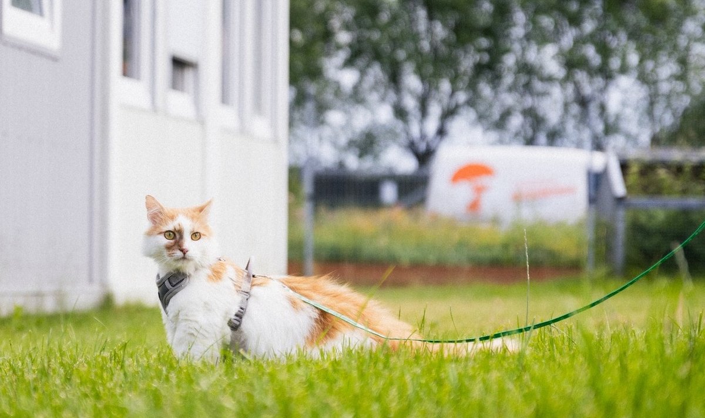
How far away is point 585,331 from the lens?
7.35ft

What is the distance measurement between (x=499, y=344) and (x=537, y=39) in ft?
84.7

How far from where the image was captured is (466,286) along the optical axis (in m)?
12.1

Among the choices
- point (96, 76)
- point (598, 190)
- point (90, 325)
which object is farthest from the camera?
point (598, 190)

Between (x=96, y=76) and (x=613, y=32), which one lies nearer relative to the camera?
(x=96, y=76)

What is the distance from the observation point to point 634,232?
12516mm

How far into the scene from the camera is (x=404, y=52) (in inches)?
1109

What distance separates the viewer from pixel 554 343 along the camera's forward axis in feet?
9.65

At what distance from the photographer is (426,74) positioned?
92.1 feet

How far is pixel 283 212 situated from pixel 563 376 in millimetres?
9058

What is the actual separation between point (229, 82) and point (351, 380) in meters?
7.88

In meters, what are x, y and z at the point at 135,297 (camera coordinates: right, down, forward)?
(-2.12, 0.87, 7.52)

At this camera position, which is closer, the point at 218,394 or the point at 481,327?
the point at 218,394

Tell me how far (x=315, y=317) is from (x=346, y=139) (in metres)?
26.1

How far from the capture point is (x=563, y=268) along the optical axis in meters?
12.8

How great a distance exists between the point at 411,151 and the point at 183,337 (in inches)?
1065

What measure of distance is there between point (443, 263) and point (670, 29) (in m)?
18.2

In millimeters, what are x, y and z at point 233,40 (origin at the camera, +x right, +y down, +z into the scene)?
(-1494, -2109, 9656)

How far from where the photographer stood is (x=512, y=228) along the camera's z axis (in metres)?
13.3

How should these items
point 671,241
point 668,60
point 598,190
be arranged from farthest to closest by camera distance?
point 668,60, point 598,190, point 671,241

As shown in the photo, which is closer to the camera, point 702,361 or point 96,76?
point 702,361

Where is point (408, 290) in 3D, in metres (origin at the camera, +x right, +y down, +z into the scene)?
(0.84, 1.22, 11.48)

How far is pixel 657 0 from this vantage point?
25.9 m
